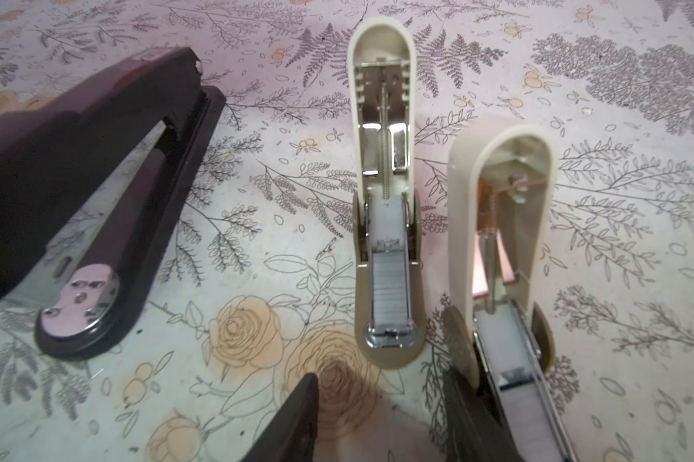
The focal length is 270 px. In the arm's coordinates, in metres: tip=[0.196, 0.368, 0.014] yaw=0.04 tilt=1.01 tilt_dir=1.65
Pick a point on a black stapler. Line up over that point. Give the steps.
Black stapler: at (65, 144)
Spot straight below the gripper: (379, 389)
Offset right in the image ≈ -0.103 m
Offset up in the image ≈ 0.067 m
Image right, in the arm's axes = (cos(yaw), sin(yaw)) = (cos(0.04), sin(0.04)) = (0.999, 0.040)
Image up, in the arm's axes = (-sin(yaw), cos(yaw)) = (-0.040, 0.999)
Move = offset right · image right + offset up · image up = -0.103 · (0.999, 0.040) + 0.067 · (-0.040, 0.999) = (-0.106, 0.063) m
New position = tip + move = (0.196, 0.368) + (-0.106, 0.063) = (0.090, 0.431) m
Distance to move = √((-0.106)² + 0.063²) = 0.123 m
Lined up to begin with (within 0.02 m)? 0.123 ≥ 0.02, so no
